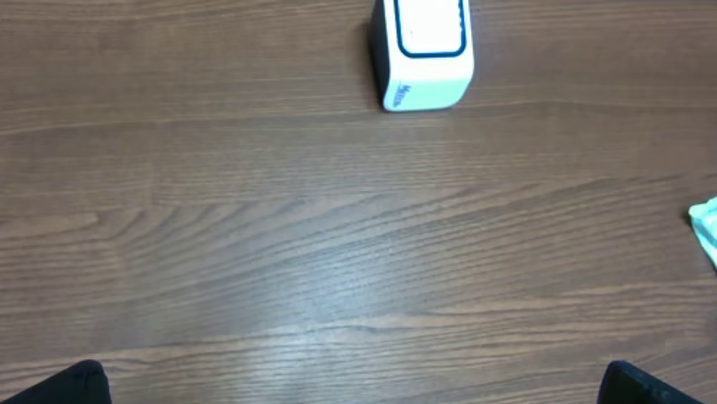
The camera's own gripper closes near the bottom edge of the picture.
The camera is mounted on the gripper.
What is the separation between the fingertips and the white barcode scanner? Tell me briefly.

431mm.

